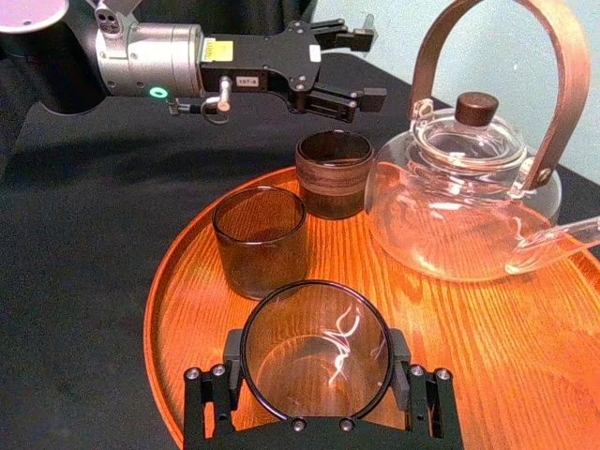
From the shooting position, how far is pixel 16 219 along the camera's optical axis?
369 mm

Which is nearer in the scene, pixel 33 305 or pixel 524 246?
pixel 524 246

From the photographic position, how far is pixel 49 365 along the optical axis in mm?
242

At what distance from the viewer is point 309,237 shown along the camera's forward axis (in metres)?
0.330

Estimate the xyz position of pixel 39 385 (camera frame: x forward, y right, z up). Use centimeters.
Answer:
(23.1, -16.6, -9.8)

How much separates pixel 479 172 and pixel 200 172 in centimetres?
30.0

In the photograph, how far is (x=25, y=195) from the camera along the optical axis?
0.402m

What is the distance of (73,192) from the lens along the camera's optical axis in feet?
1.327

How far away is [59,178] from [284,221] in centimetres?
30.5

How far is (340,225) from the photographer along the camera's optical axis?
0.341 meters

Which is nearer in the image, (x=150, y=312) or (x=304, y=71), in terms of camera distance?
(x=150, y=312)

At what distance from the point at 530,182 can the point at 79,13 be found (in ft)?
1.111

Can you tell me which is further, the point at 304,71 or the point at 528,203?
the point at 304,71

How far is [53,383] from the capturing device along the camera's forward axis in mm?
232

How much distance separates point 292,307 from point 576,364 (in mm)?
184

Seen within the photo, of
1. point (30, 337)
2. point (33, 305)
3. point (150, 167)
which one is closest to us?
point (30, 337)

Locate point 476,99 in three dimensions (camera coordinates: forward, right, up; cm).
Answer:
(24.9, 11.9, 8.9)

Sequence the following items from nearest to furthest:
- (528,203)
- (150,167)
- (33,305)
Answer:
(528,203), (33,305), (150,167)

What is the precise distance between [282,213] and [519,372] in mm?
193

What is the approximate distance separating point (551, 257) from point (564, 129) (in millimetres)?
83

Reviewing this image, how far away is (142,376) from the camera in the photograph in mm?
234

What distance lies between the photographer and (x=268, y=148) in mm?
470

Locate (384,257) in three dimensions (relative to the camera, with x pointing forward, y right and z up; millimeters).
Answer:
(307, 68, -22)
